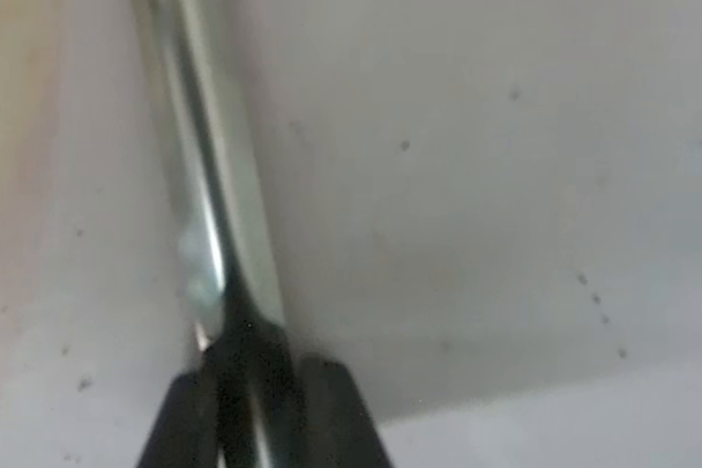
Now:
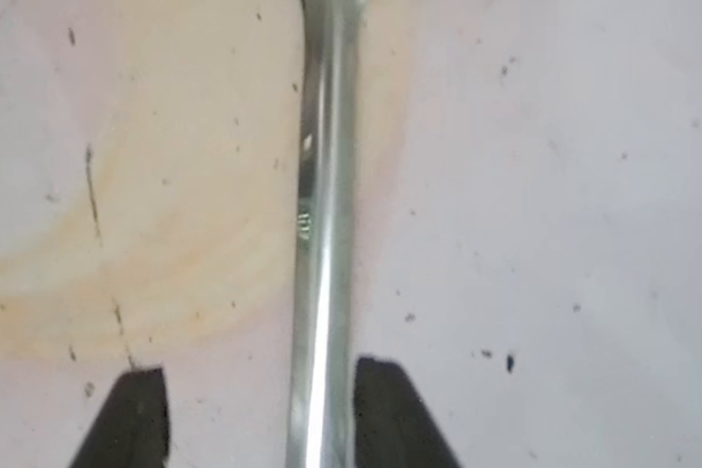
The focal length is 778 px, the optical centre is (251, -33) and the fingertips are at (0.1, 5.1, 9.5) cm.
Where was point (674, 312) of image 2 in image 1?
[477, 372]
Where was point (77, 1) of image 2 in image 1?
out of view
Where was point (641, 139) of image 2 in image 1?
[438, 116]
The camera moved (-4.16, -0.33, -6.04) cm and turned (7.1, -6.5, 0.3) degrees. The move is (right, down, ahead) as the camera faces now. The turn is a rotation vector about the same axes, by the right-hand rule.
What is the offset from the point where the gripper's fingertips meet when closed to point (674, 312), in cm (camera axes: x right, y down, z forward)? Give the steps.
In image 1: (477, 372)
Lens distortion: small
Without the rotation = (477, 372) rotated by (-7.1, 6.5, -0.3) degrees = (602, 524)
Disparity in y = 524 - 312 = 212 px
Pixels from centre = 524 - (-33) = 557 px
Depth = (focal length * move down - pixels from centre * move ahead) / disparity = (778 * (-0.33) - 557 * (-6.04)) / 212 = (-256.74 - (-3364.28)) / 212 = 3107.54 / 212 = 14.7 cm
Right of the camera ~ 8.1 cm
Down from the camera ~ 6.1 cm
Offset = (right, down, depth) - fingertips = (8.1, 6.1, 14.7) - (0.1, 5.1, 9.5) = (8.0, 1.0, 5.2) cm
If I closed now, would that point be between the fingertips? no
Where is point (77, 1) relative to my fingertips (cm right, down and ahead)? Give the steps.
In image 1: out of view, so can't triangulate
Depth ~ 15.7 cm
Right of the camera = (x - centre x) * depth / focal length = (77 - 251) * 15.7 / 778 = -3.5 cm
Down from the camera = (y - centre y) * depth / focal length = (1 - (-33)) * 15.7 / 778 = 0.7 cm
Offset = (right, down, depth) - fingertips = (-3.5, 0.7, 15.7) - (0.1, 5.1, 9.5) = (-3.6, -4.4, 6.2) cm
If I closed now, would that point be between the fingertips? no
